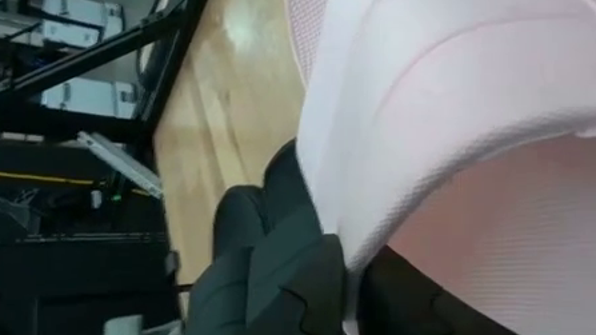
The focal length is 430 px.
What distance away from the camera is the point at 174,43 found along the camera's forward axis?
0.577 m

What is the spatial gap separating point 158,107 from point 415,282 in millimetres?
638

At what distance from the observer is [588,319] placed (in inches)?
5.26

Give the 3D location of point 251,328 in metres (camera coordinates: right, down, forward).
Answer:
(-0.007, 0.023, 0.061)

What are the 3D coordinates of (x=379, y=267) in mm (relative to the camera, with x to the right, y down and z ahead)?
(16, 19, 83)

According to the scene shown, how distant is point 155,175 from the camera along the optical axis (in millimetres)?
666

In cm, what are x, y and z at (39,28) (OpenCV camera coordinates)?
(-264.6, -141.8, 442.9)

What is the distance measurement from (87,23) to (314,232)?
5105 mm

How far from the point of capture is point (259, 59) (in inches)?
16.47

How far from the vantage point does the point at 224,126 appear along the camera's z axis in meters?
0.476

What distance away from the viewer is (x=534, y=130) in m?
0.080

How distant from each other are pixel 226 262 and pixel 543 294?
0.155 metres

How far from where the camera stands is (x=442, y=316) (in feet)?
0.206

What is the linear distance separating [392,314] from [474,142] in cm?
3.7

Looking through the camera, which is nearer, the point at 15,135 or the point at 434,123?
the point at 434,123

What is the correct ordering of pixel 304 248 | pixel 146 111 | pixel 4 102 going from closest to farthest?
pixel 304 248 < pixel 4 102 < pixel 146 111

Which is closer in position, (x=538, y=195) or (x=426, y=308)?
(x=426, y=308)

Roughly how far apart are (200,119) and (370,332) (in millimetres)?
480

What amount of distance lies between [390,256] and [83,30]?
5.229m

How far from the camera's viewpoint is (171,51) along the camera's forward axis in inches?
23.09

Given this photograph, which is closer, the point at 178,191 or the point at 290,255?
the point at 290,255

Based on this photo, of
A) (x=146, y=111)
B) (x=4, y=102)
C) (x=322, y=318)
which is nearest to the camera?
(x=322, y=318)

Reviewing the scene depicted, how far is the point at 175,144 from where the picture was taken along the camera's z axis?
612 mm
